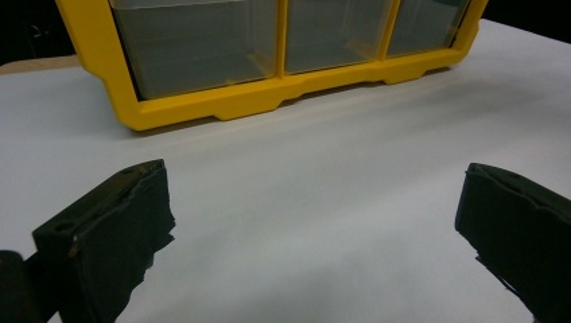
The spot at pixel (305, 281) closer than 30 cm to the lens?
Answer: yes
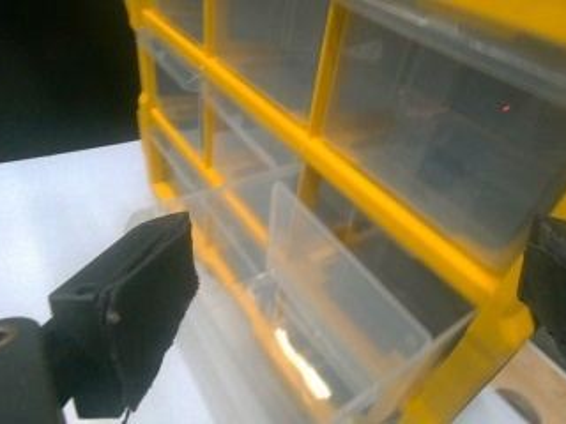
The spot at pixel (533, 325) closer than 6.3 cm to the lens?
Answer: no
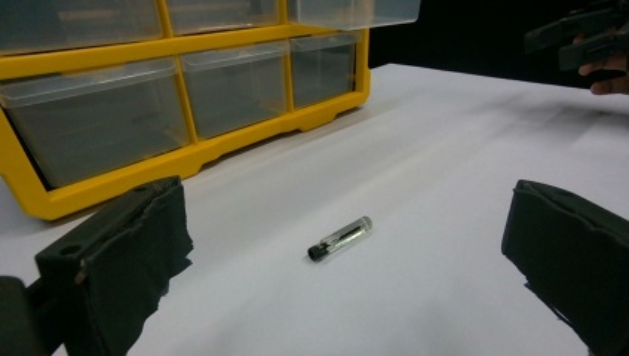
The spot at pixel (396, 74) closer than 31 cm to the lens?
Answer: no
